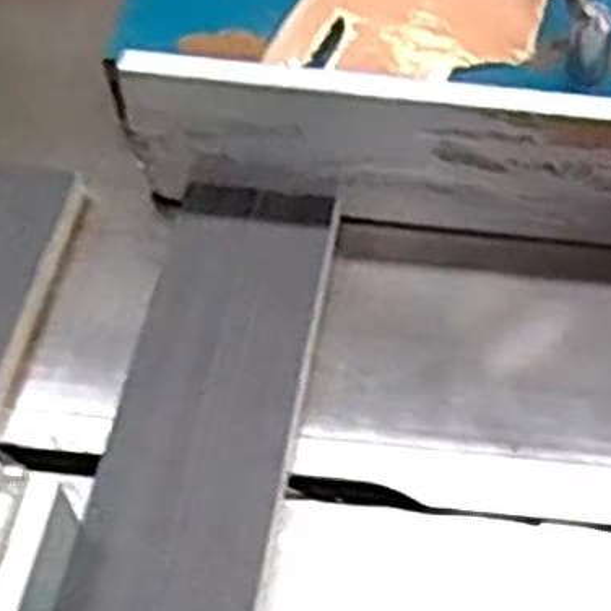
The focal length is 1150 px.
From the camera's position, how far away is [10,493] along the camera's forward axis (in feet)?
1.57

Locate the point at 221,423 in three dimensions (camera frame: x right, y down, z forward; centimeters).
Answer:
(-3.8, 5.5, 54.1)

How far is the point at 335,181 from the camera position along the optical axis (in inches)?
24.50

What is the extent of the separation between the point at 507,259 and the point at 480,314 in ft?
0.15

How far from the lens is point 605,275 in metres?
0.63

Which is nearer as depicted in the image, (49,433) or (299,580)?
(299,580)

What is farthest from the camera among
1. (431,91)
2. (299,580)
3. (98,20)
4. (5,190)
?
(98,20)

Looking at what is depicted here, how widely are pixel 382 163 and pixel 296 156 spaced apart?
1.79 inches

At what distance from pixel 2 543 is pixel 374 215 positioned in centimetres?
27.7

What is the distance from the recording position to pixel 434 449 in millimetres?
550

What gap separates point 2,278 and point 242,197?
0.13 meters

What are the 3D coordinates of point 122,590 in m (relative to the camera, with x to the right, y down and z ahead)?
(-0.075, 0.120, 0.495)

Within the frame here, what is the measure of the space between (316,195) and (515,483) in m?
0.20

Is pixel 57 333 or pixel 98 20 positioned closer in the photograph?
pixel 57 333

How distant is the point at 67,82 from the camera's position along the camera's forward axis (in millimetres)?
716

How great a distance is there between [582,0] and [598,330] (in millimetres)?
185

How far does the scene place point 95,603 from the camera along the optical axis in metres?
0.49

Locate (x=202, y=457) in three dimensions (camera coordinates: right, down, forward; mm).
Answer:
(-46, 69, 532)

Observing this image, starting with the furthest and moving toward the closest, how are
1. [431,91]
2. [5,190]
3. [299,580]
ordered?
1. [5,190]
2. [431,91]
3. [299,580]

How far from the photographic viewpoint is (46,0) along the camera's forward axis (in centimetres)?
76.4

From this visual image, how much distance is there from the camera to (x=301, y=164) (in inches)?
24.31

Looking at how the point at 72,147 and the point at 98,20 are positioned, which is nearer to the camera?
the point at 72,147

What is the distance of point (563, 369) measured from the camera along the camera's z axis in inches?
22.30
